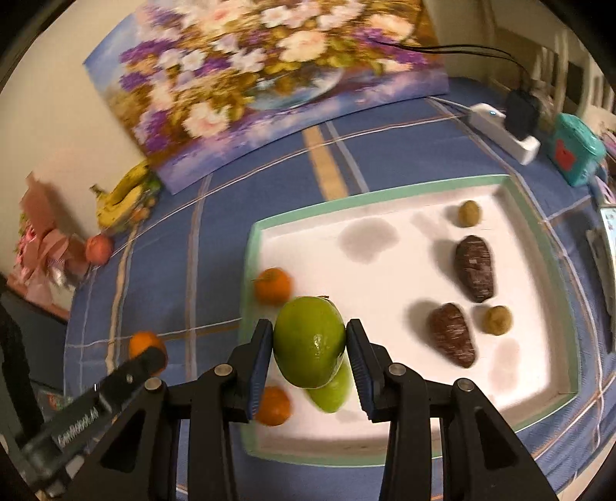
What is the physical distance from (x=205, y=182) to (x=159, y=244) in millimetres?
142

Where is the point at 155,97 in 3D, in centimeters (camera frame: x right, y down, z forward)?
(-26.0, -28.8, 26.6)

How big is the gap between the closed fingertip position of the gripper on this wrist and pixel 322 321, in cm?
2.4

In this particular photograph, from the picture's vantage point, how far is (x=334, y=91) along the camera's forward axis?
30.9 cm

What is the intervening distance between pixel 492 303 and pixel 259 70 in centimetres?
42.7

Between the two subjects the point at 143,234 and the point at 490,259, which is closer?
the point at 490,259

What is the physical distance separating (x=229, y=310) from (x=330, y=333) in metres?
0.173

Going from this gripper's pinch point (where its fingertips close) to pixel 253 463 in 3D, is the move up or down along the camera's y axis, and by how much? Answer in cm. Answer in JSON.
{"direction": "down", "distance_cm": 15.4}

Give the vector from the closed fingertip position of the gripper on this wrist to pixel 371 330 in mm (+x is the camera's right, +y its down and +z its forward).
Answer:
(53, 19, 60)

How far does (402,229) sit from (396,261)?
35mm

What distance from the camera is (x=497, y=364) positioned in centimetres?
13.5

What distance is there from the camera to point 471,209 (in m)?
0.179

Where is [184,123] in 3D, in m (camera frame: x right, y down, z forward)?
(-0.213, -0.246, 0.318)

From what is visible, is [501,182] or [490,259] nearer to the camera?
[490,259]

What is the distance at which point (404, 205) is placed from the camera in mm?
223

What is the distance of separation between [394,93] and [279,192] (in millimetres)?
276

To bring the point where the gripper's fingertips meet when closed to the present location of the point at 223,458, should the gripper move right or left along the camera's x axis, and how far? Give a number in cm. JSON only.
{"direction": "left", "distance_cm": 2.2}

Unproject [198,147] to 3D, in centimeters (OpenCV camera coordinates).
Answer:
(-19.7, -21.2, 35.7)

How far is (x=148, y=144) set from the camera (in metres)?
0.329

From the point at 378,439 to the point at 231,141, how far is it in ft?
1.496

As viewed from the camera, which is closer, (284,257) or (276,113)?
(284,257)

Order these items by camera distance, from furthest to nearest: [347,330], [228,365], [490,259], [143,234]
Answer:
[143,234]
[490,259]
[347,330]
[228,365]

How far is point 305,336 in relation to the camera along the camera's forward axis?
0.345 feet

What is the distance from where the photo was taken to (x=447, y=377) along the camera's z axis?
149mm

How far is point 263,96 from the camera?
0.308 metres

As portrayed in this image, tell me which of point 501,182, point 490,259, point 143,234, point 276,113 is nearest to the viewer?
point 490,259

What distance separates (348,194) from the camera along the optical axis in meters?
0.255
